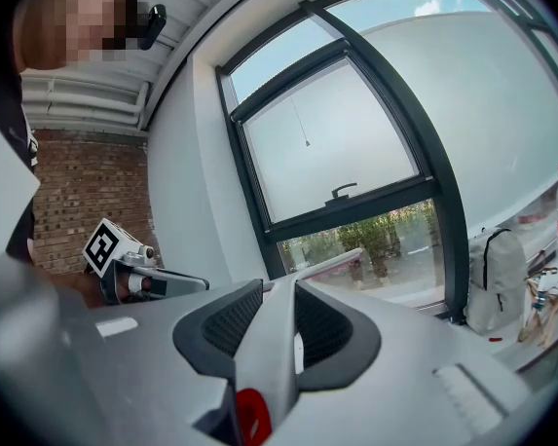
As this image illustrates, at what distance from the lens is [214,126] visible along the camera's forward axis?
2.531 ft

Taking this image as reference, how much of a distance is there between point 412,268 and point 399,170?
0.485 metres

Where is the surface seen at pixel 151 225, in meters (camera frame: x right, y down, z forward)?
(-1.307, 0.051, 1.238)

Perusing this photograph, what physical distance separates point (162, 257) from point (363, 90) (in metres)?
2.021

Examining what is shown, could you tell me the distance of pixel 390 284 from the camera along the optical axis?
2.116 ft

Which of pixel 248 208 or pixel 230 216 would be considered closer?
pixel 230 216

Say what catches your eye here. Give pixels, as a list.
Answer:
- blade [324, 263]

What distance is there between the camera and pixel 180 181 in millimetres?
778

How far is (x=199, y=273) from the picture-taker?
2.574 ft

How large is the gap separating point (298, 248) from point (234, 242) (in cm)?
37.7

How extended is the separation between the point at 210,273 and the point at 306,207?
611 millimetres

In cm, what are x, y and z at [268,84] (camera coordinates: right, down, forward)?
(-6.8, -83.0, 66.2)

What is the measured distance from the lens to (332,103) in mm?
613

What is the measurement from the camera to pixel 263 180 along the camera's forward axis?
89.1 cm

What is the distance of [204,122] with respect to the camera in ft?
2.293

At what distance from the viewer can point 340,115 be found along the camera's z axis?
1.993ft

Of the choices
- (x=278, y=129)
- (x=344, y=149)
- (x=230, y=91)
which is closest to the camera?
(x=344, y=149)

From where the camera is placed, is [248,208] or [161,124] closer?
[248,208]
